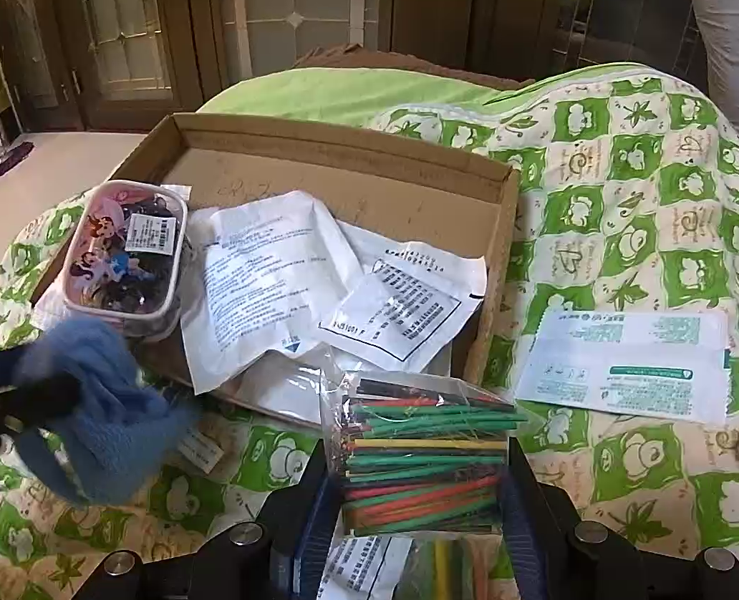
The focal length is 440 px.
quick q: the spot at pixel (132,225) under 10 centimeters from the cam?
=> no
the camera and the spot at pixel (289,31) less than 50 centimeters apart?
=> no
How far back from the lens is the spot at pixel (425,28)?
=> 91.5 centimeters
